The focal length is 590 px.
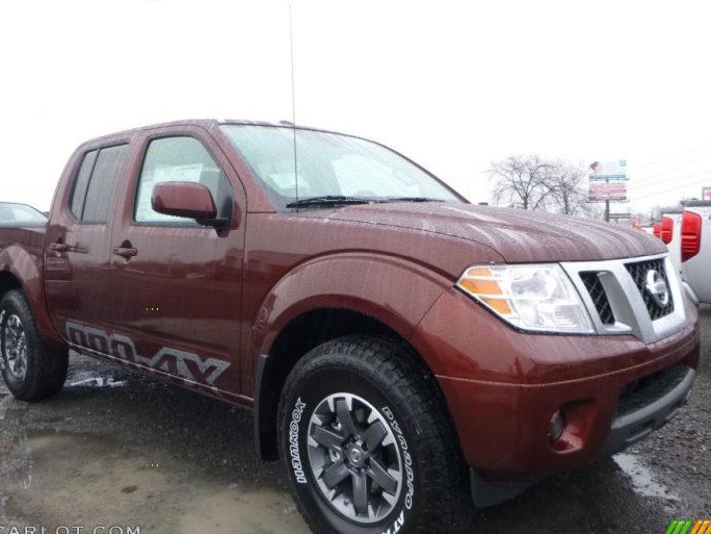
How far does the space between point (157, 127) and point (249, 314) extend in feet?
4.72

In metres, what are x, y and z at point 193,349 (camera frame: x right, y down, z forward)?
(-0.79, 0.40, 2.91)

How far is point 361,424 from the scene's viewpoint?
7.43 feet

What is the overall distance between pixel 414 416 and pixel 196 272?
1370mm

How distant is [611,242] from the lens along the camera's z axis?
7.73ft

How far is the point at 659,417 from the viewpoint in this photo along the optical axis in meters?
2.22

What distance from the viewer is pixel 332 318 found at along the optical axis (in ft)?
8.11

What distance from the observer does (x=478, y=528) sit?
2.61 meters

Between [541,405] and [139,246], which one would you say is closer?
[541,405]

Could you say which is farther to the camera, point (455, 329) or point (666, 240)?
point (666, 240)

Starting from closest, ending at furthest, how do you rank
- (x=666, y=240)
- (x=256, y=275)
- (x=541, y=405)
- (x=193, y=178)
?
1. (x=541, y=405)
2. (x=256, y=275)
3. (x=193, y=178)
4. (x=666, y=240)

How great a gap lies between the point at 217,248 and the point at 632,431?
188 cm

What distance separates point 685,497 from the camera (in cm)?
286

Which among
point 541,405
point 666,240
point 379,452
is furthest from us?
point 666,240

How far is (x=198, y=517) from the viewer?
107 inches

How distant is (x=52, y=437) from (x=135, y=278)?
1.32m

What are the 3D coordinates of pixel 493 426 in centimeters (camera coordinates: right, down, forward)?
(44, 51, 190)

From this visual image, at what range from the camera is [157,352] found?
3.13m

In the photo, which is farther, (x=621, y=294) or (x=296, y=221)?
(x=296, y=221)

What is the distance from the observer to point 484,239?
205 cm

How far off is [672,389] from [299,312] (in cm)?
149

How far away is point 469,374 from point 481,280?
31 centimetres

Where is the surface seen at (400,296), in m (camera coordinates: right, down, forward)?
(0.16, 0.10, 2.08)
